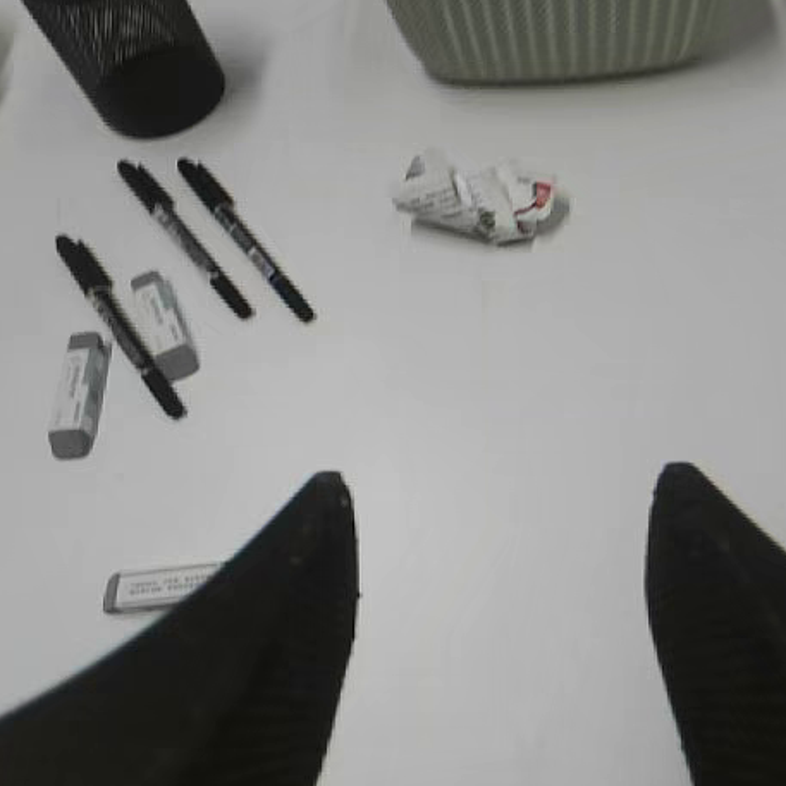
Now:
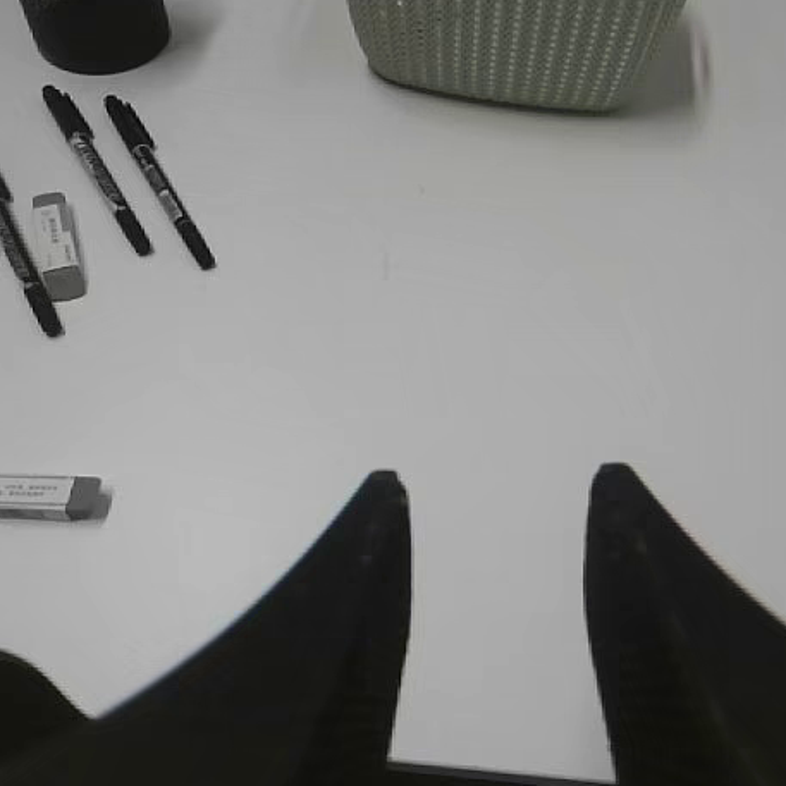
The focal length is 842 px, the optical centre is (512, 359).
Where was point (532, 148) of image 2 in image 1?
[609, 123]
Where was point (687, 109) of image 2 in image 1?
[770, 40]
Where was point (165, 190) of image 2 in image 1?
[253, 247]
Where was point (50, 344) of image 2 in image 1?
[175, 427]
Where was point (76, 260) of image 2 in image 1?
[183, 337]
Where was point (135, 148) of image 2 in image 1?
[216, 209]
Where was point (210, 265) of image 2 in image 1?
[311, 318]
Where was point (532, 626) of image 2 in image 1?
hidden
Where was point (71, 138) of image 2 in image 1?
[154, 211]
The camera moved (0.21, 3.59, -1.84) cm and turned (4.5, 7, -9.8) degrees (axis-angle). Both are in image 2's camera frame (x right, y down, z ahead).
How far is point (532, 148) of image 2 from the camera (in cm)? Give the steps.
Same point in image 1: (609, 123)
Lens distortion: small
Corrected for the turn = (609, 123) rotated by (-4.5, -7, 9.8) degrees = (537, 205)
Shift in y = 205 − 148 = 57 px
Pixels from centre = 205 − 359 = -154 px
Depth = (focal length × move down − pixels from centre × move ahead) ÷ shift = (842 × 3.59 − (-154) × (-1.84)) ÷ 57 = (3022.78 − 283.36) ÷ 57 = 2739.42 ÷ 57 = 48.1 cm
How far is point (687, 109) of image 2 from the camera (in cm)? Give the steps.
Same point in image 1: (770, 40)
Lens distortion: small
Corrected for the turn = (770, 40) rotated by (-4.5, -7, 9.8) degrees = (698, 159)
Shift in y = 159 − 109 = 50 px
Pixels from centre = 159 − 359 = -200 px
Depth = (focal length × move down − pixels from centre × move ahead) ÷ shift = (842 × 3.59 − (-200) × (-1.84)) ÷ 50 = (3022.78 − 368) ÷ 50 = 2654.78 ÷ 50 = 53.1 cm
